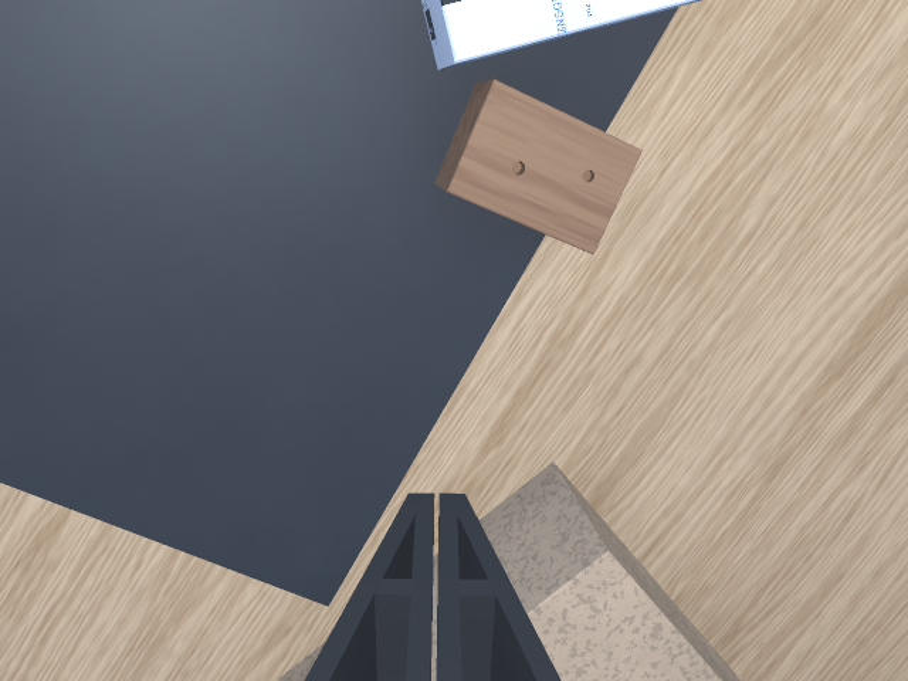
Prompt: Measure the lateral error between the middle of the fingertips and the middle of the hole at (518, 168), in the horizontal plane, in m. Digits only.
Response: 0.07

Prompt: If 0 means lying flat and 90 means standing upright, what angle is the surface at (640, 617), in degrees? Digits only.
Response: 0

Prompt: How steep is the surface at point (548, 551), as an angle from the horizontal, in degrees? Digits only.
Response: 90

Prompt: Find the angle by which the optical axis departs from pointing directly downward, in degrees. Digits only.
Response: 19

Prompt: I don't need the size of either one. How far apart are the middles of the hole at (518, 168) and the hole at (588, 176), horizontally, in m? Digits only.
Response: 0.03

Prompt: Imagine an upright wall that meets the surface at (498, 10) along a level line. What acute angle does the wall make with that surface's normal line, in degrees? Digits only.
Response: 0

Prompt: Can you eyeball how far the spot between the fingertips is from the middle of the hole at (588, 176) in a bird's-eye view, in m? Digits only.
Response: 0.10

